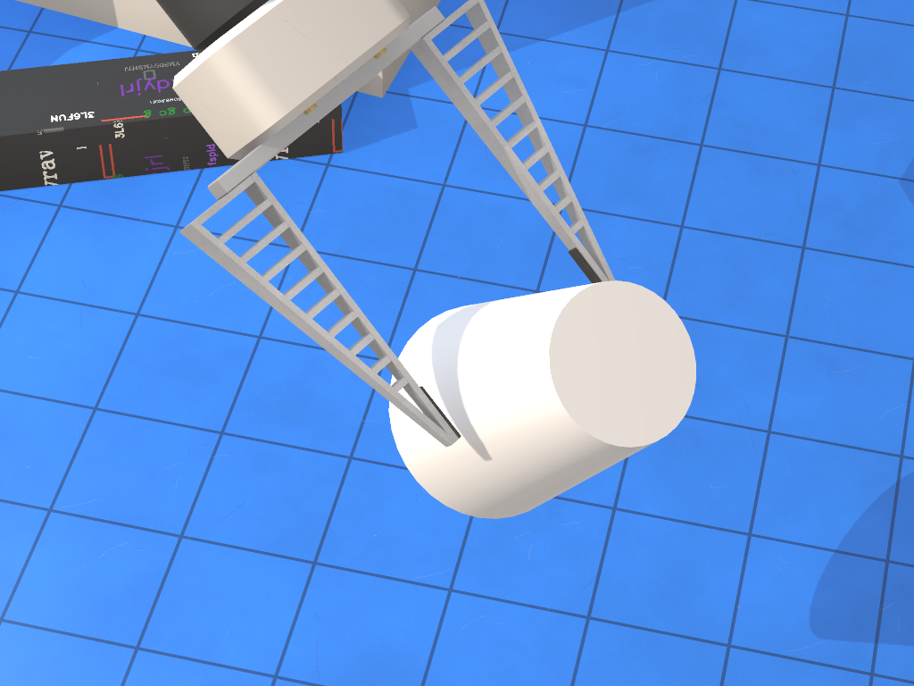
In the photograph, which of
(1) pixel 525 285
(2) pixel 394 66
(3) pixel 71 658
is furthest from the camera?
(2) pixel 394 66

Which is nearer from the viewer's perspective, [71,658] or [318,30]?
[318,30]

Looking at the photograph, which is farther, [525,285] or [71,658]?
[525,285]

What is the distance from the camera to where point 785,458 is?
3.372ft

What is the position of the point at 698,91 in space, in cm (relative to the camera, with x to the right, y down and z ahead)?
(12.4, -12.9, 119.0)

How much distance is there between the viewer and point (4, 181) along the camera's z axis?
1129 mm

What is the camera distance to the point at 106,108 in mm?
1120

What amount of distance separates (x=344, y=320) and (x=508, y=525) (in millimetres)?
251

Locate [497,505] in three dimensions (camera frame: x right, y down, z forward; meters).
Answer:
(0.014, 0.058, 0.826)

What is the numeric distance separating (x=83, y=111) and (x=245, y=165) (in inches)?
14.70

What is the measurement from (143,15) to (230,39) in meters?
0.467

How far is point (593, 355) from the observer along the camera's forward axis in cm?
75.7

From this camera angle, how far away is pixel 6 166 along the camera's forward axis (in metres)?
1.122

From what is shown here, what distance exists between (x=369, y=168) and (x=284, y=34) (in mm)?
390

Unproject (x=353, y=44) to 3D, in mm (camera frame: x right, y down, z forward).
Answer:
(-34, -99, 770)

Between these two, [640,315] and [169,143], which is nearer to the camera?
[640,315]

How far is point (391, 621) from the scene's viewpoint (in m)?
0.966

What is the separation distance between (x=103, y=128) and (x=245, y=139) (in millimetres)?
361

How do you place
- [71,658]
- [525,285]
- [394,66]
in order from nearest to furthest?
[71,658], [525,285], [394,66]

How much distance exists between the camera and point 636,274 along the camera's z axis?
1102 millimetres

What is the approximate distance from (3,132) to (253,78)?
386 millimetres

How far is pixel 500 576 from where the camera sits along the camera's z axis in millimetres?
982

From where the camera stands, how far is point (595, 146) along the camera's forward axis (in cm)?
116.1
